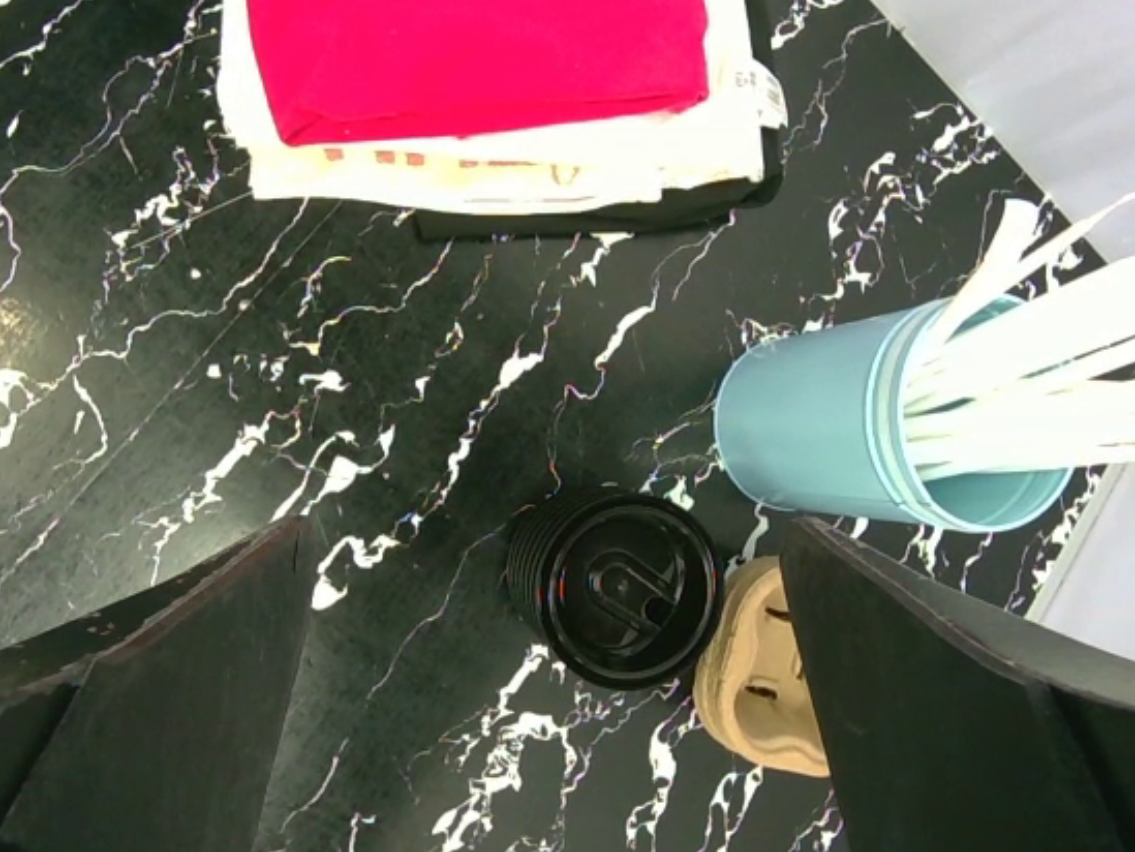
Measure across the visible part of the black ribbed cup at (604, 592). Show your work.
Physical span ≈ 8.6 cm
Opposite edges: (548, 641), (691, 519)
Apparent span = sqrt((691 - 548)^2 + (641 - 519)^2) = 188 px
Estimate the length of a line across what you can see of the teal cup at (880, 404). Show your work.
Physical span ≈ 9.8 cm
Opposite edges: (860, 321), (909, 522)
Apparent span = sqrt((909 - 860)^2 + (522 - 321)^2) = 207 px
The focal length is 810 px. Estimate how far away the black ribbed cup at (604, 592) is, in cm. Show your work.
Distance = focal length * physical span / apparent span = 810 * 8.6 / 188 = 37.1 cm
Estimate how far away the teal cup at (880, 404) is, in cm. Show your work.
Distance = focal length * physical span / apparent span = 810 * 9.8 / 207 = 38.3 cm
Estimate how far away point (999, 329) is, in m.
0.362
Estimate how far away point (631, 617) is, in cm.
38.5
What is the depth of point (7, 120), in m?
0.375
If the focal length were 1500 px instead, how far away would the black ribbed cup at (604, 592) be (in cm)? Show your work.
Distance = focal length * physical span / apparent span = 1500 * 8.6 / 188 = 68.6 cm
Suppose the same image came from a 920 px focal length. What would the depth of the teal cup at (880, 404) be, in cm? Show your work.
Distance = focal length * physical span / apparent span = 920 * 9.8 / 207 = 43.6 cm
